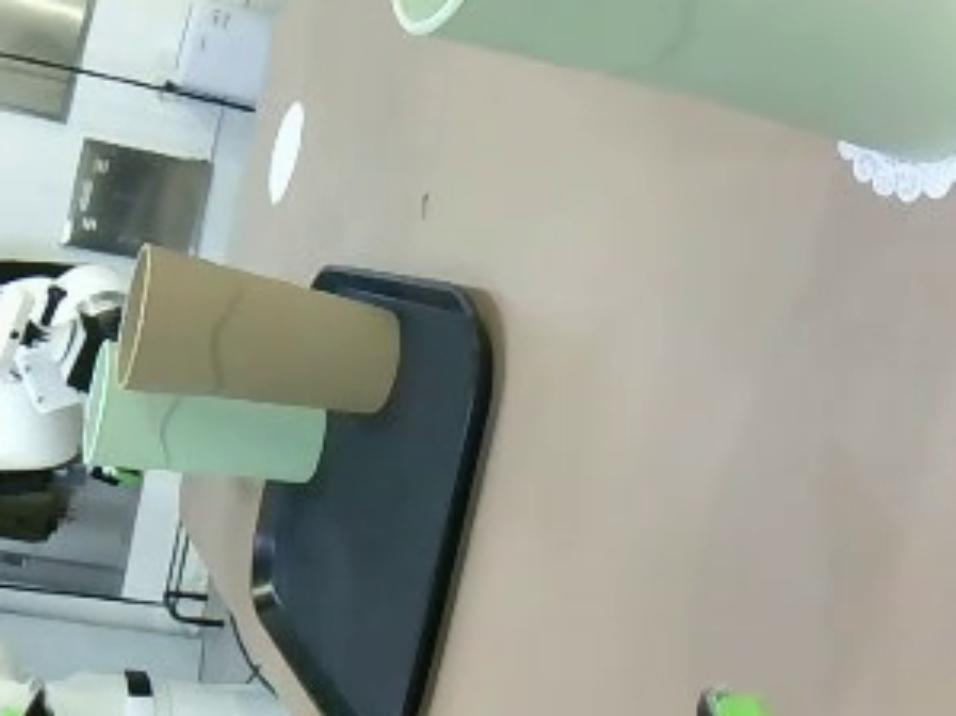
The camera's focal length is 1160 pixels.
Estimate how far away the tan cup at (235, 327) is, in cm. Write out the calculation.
Actual size ≈ 16.4 cm
Edges: (125, 317), (399, 343)
Size in the image = √((399 - 125)² + (343 - 317)²) = 275 px
Depth = focal length × actual size / size in the image = 1160 × 16.4 / 275 = 69.2 cm
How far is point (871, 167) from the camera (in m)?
0.332
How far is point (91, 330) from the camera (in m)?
0.966
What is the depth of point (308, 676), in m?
0.732
